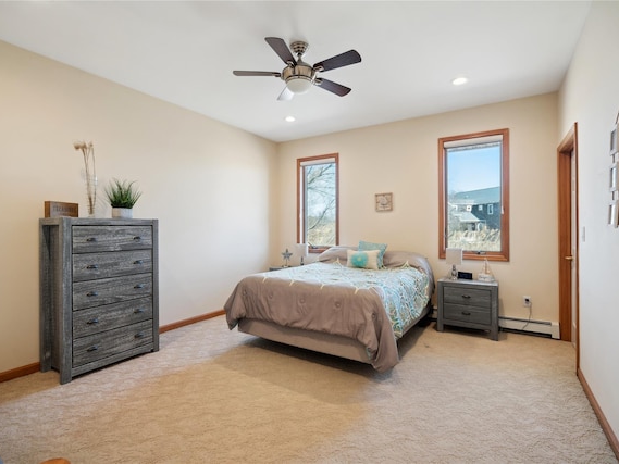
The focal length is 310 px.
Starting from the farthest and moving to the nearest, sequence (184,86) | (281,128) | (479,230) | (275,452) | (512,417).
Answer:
(281,128) → (479,230) → (184,86) → (512,417) → (275,452)

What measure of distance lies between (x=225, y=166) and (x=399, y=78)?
2.69 metres

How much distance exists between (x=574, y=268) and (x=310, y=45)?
10.9 feet

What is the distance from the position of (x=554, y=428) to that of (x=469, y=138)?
129 inches

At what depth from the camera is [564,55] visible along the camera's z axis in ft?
9.32

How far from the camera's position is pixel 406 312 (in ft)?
10.1

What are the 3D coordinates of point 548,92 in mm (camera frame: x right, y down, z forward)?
(2757, -1608, 3656)

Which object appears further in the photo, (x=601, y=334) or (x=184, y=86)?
(x=184, y=86)

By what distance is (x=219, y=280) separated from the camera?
462cm

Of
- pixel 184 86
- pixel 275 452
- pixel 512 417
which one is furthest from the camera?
pixel 184 86

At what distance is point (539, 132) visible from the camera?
3716 mm

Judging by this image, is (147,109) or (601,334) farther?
(147,109)

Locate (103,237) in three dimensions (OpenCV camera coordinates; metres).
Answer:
(-1.84, 0.05, 2.79)

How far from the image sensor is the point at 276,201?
5.76 meters

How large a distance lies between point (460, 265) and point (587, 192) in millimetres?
1925

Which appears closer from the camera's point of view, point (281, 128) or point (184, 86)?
point (184, 86)

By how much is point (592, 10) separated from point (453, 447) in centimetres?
301

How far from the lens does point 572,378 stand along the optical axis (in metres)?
2.61

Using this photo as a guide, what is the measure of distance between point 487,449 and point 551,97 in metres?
3.80

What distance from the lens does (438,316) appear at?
151 inches

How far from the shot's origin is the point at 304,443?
1841mm

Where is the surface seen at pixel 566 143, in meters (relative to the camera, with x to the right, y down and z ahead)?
(2.55, -0.88, 3.15)

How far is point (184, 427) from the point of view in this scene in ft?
6.55
